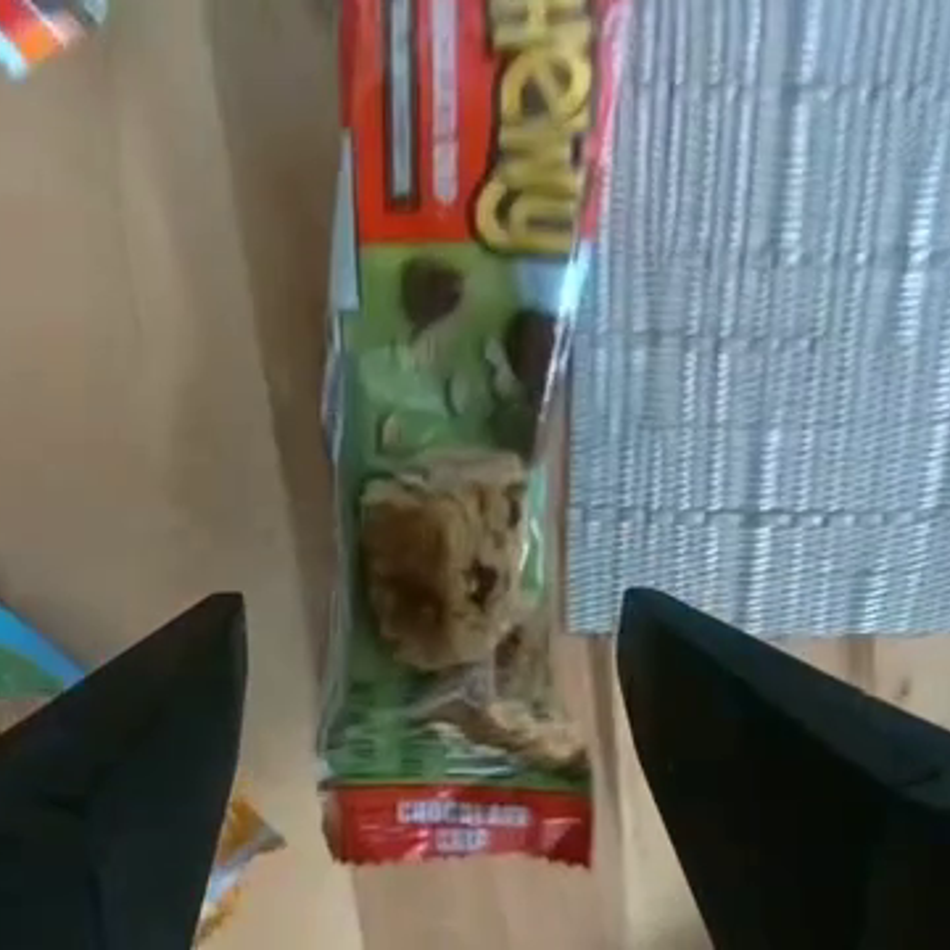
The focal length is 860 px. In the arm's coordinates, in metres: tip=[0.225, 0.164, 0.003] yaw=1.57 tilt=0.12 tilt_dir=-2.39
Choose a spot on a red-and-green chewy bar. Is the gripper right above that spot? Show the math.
Red-and-green chewy bar: at (457, 502)
Spot straight below the gripper: (435, 624)
Gap right in the image: about 0.002 m
Gap up in the image: about 0.019 m
Image right, in the arm's axes = (cos(yaw), sin(yaw)) = (cos(1.57), sin(1.57)) = (0.001, 1.000)
Image up, in the arm's axes = (-sin(yaw), cos(yaw)) = (-1.000, 0.001)
Move = gap right * image right + gap up * image up = 0.002 * (0.001, 1.000) + 0.019 * (-1.000, 0.001) = (-0.019, 0.002) m
New position = tip + move = (0.225, 0.164) + (-0.019, 0.002) = (0.206, 0.166) m
Length of the move = sqrt((-0.019)^2 + 0.002^2) = 0.019 m
Lined up (within 0.02 m)? 0.019 < 0.02, so yes
